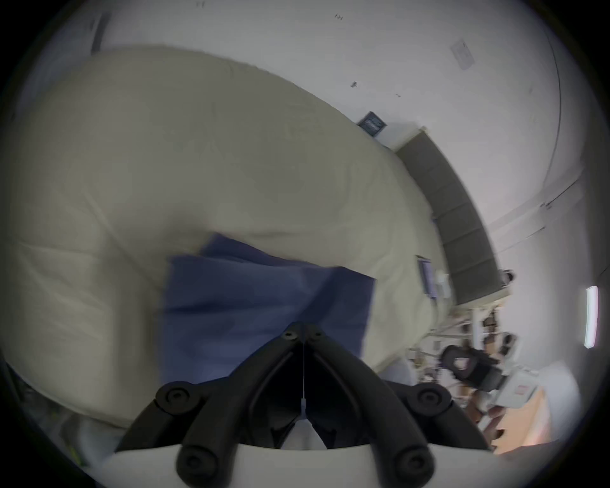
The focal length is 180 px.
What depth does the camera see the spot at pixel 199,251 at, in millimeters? about 184 millimeters
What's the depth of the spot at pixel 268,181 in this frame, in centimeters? about 30.1 centimeters
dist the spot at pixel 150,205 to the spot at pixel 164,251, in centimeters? about 5.9 centimeters
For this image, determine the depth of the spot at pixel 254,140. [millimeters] about 314 millimeters
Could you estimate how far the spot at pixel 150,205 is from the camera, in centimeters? about 15.4 centimeters
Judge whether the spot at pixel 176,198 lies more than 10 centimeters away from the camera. yes
